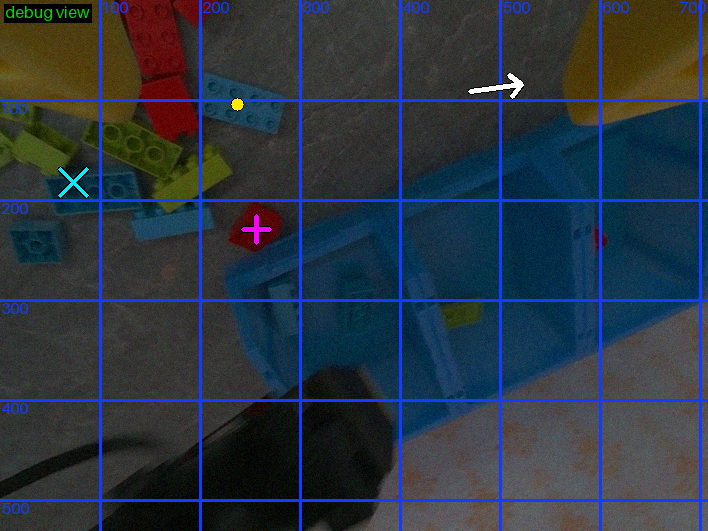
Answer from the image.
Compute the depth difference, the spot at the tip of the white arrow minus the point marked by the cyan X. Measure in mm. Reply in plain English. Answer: From the camera, the spot at the tip of the white arrow is more distant than the point marked by the cyan X by 76 mm.
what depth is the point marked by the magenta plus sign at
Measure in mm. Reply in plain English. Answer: The point marked by the magenta plus sign is at a depth of 395 mm.
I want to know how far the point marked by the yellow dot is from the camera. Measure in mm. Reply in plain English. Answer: In this image, the depth of the point marked by the yellow dot is roughly 341 mm.
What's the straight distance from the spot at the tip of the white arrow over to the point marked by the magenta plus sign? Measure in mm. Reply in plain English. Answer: The actual distance between the spot at the tip of the white arrow and the point marked by the magenta plus sign is close to 288 mm.
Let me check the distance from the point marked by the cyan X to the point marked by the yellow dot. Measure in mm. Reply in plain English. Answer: The point marked by the cyan X and the point marked by the yellow dot sit about 144 mm from each other.
